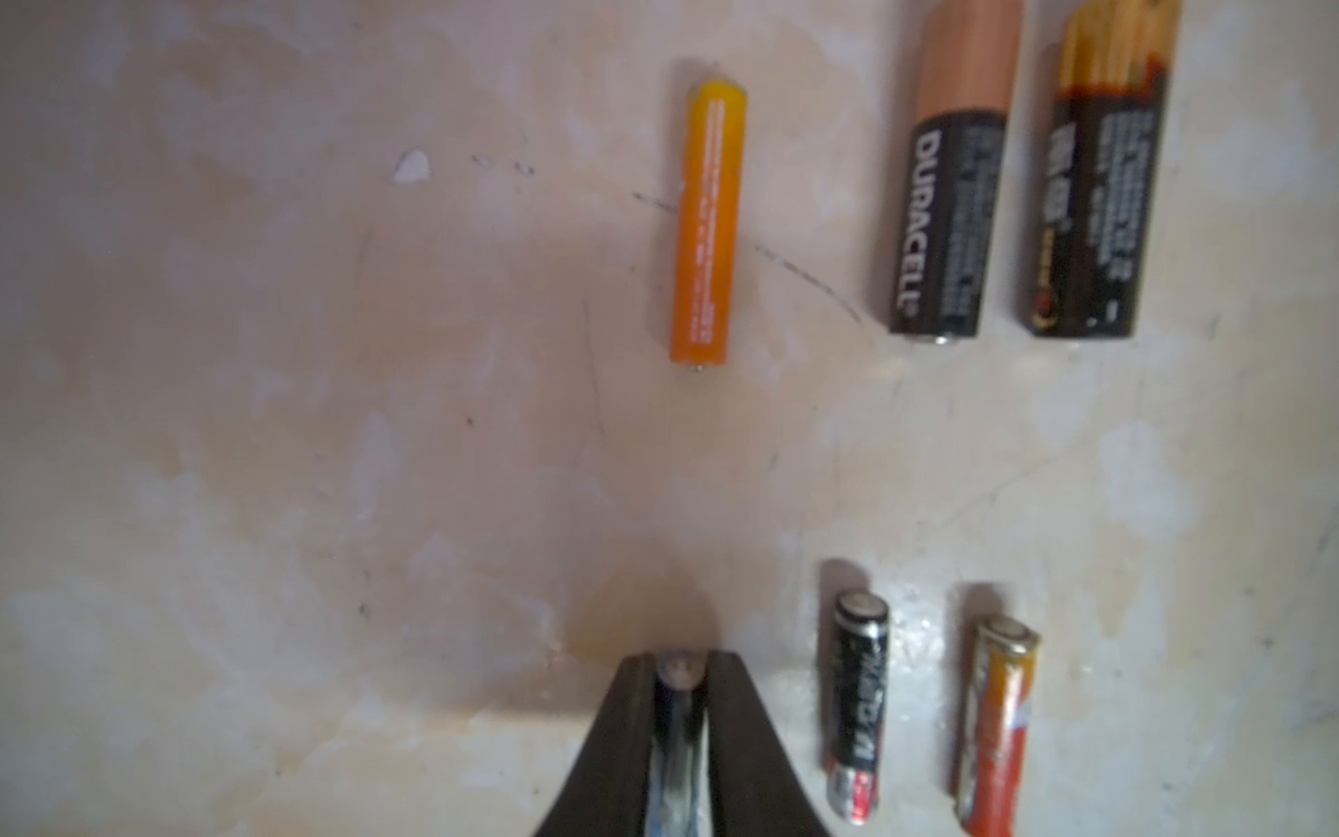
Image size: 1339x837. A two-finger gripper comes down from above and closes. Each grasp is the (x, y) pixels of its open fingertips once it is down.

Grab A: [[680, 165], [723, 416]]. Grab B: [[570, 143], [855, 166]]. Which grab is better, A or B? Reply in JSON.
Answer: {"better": "B", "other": "finger_hits_object"}

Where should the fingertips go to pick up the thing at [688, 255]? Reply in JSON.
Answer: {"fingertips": [[616, 234], [794, 248]]}

